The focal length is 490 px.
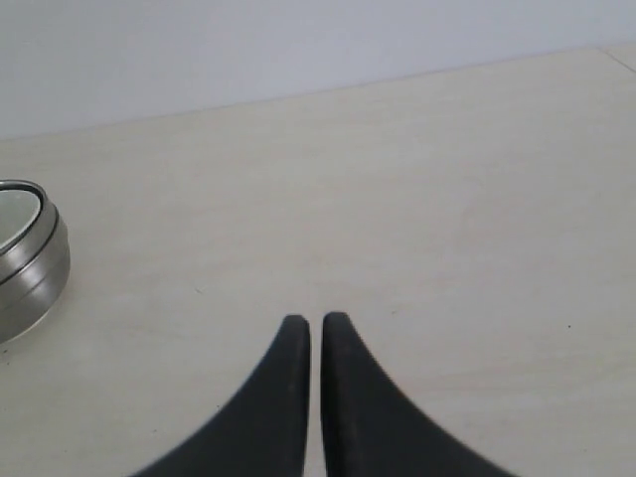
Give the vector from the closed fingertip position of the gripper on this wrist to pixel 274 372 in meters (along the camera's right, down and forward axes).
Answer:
(-0.007, -0.005, -0.033)

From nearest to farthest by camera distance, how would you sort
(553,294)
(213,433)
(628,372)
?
(213,433) < (628,372) < (553,294)

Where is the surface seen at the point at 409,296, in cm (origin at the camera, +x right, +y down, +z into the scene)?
(6.5, 5.5, 34.2)

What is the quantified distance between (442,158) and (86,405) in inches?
14.30

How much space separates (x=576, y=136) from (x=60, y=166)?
567 millimetres

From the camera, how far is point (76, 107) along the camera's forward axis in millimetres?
666

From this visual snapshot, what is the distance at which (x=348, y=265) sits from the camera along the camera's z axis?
1.234 ft

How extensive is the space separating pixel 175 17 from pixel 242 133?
0.167 meters

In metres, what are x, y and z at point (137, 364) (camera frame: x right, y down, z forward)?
(-0.119, 0.097, 0.329)

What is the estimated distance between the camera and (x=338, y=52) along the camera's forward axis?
63.6 centimetres

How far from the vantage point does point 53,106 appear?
2.177 ft

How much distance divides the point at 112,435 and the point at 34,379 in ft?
0.276

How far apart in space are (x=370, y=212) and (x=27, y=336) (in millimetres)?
283

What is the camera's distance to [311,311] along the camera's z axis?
345mm

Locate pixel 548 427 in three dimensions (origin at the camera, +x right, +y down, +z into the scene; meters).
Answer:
(0.120, 0.109, 0.257)

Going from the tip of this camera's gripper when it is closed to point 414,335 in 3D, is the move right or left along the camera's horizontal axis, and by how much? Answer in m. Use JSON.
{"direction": "right", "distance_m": 0.064}

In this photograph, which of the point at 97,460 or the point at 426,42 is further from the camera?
the point at 426,42

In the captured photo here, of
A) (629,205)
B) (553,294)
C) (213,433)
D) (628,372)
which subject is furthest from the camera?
(629,205)

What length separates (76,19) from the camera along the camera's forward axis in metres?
0.601

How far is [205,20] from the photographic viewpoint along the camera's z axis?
0.607 meters

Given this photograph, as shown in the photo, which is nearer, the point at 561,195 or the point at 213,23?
the point at 561,195

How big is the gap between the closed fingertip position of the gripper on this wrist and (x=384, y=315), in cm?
21.9

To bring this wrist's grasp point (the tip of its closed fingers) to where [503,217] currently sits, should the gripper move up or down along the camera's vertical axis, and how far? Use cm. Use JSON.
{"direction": "up", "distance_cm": 3.3}

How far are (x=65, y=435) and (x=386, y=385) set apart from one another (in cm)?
28.2

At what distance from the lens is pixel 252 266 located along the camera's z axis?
391mm

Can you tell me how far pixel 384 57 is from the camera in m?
0.643

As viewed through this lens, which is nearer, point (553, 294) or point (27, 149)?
point (553, 294)
